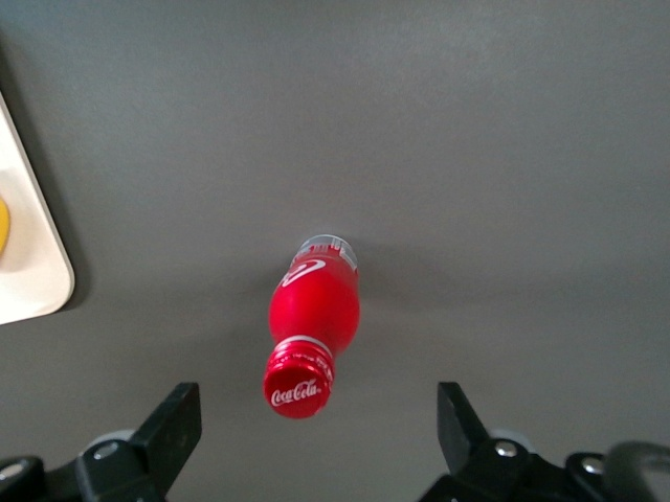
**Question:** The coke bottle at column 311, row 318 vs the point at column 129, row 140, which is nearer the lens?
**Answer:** the coke bottle at column 311, row 318

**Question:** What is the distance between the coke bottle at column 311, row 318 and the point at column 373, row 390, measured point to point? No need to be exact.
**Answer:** 20 centimeters

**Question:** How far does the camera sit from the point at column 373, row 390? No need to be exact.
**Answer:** 35 centimeters

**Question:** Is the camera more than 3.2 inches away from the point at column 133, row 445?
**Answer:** yep

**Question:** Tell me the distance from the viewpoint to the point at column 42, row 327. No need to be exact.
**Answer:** 34 centimeters

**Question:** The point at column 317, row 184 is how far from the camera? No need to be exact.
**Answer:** 31 centimeters

